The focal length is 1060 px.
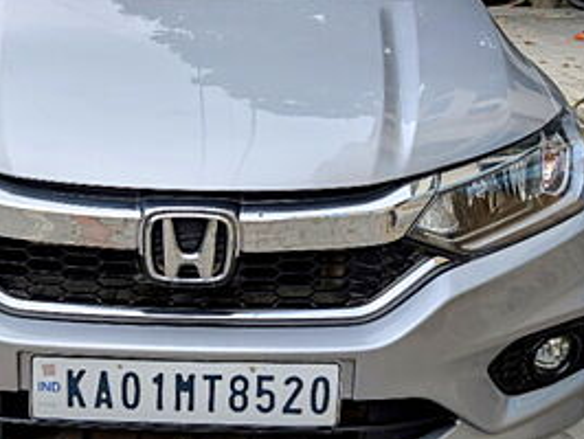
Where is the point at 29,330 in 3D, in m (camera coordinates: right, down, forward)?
(-0.46, 0.19, 1.82)

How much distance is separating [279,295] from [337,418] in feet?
0.78

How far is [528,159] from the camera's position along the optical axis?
7.11ft

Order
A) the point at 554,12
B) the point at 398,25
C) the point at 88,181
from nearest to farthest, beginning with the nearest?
1. the point at 88,181
2. the point at 398,25
3. the point at 554,12

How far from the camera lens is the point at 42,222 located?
1.83 metres

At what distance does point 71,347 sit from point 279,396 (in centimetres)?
37

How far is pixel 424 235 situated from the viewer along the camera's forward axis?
1.98m

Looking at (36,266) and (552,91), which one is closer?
(36,266)

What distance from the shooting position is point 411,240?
1.97 m

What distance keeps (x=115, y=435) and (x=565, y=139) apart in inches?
44.3

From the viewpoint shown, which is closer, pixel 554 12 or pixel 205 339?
pixel 205 339

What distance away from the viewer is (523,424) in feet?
6.93

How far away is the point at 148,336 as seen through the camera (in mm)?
1843

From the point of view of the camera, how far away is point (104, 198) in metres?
1.85

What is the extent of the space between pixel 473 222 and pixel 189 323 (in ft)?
1.87

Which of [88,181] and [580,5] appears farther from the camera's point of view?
[580,5]

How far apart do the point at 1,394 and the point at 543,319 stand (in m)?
1.02

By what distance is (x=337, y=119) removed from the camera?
205 centimetres

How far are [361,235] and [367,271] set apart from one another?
79mm

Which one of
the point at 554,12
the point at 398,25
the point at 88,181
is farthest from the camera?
the point at 554,12

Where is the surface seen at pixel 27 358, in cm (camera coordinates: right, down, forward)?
(-46, 24, 181)

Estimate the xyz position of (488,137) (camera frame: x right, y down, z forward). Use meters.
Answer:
(0.38, -0.16, 2.13)

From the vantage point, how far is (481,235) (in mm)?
2040
